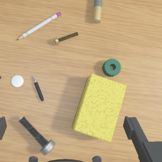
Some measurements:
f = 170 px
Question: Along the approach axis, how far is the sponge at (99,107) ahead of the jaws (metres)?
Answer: Looks like 0.137 m.

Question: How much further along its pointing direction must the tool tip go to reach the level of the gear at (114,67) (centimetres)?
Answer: Looks like 21.1 cm.

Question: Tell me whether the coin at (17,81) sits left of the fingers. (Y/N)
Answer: Y

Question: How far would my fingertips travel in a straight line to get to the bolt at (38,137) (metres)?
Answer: I'd put it at 0.191 m.

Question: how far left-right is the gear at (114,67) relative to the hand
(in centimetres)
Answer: Roughly 10.3 cm to the right.

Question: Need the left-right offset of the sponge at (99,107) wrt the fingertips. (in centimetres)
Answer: 6.3 cm to the right to line up with the sponge at (99,107).

